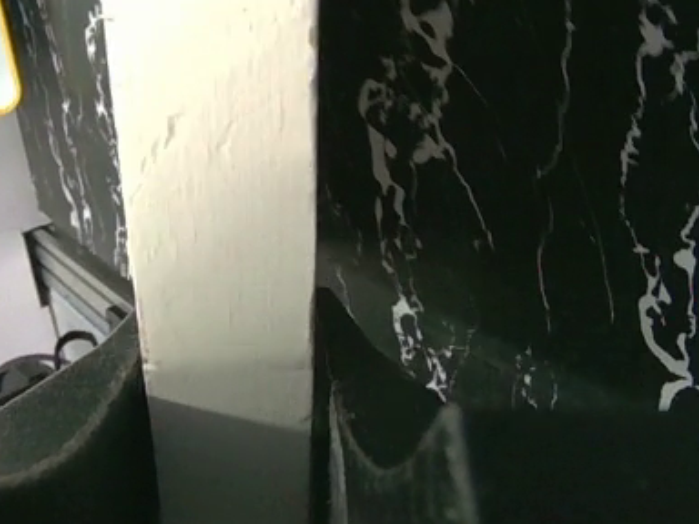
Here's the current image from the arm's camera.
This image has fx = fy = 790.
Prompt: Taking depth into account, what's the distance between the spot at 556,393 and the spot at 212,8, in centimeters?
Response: 26.6 centimeters

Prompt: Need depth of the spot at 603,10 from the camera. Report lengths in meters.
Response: 0.245 meters

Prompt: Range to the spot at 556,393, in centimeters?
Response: 31.7 centimeters

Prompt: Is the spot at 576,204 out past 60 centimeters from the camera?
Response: no

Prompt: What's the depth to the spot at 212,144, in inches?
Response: 3.4 inches

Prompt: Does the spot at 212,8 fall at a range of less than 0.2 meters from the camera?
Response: yes

